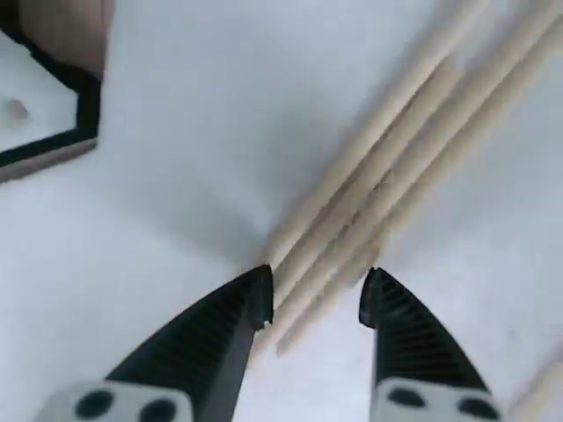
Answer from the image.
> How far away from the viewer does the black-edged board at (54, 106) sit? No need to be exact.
~0.11 meters
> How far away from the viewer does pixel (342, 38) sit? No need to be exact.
~0.11 meters
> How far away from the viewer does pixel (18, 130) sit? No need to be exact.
~0.11 meters
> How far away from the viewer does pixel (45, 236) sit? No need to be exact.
~0.13 meters
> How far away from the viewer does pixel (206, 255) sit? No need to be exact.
~0.13 meters
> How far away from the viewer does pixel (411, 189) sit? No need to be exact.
~0.12 meters
